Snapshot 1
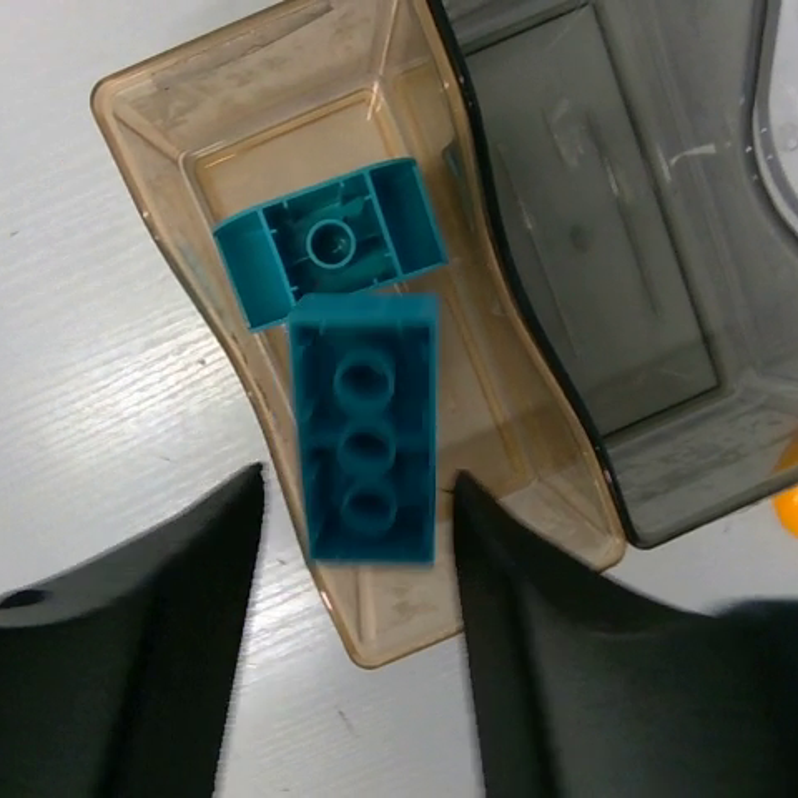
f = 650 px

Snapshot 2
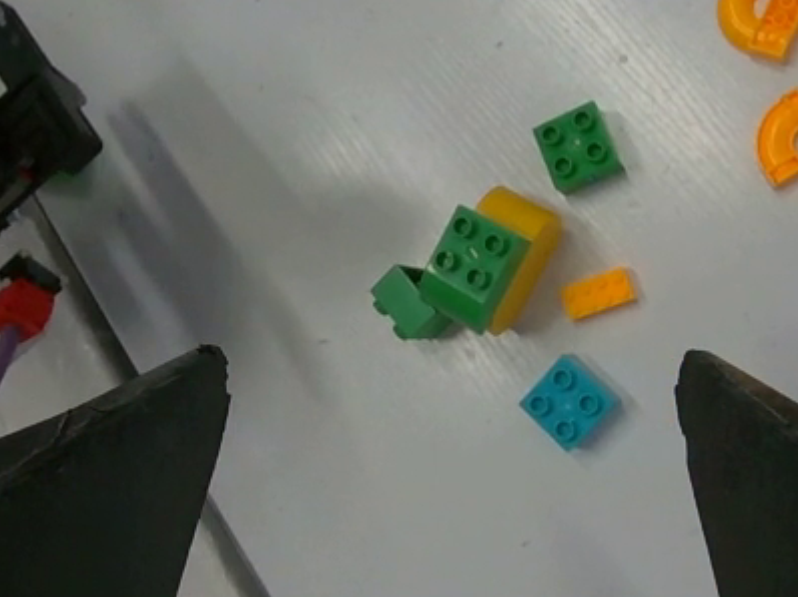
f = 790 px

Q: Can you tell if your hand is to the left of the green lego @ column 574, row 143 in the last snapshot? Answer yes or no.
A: yes
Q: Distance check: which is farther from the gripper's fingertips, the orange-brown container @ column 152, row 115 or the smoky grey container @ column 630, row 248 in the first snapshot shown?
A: the smoky grey container
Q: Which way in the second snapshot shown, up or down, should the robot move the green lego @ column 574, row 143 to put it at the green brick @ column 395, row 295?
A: down
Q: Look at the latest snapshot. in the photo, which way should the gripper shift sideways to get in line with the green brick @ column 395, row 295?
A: left
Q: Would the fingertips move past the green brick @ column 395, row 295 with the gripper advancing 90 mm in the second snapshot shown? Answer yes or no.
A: no
